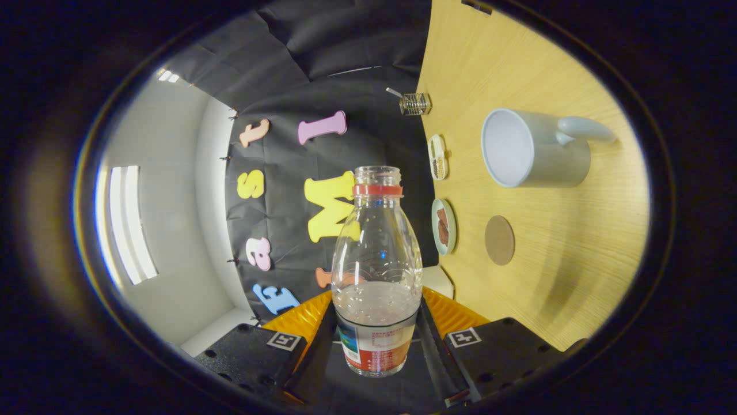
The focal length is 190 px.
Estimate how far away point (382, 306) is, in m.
0.10
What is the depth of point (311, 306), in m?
0.10
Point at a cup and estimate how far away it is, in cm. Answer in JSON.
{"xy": [525, 148], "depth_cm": 10.0}
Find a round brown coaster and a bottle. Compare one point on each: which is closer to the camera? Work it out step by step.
Round brown coaster: pixel (500, 235), depth ≈ 28.8 cm
Bottle: pixel (377, 260), depth ≈ 9.8 cm
Depths: 9.8 < 28.8
Closer: bottle
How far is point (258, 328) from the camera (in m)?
0.06
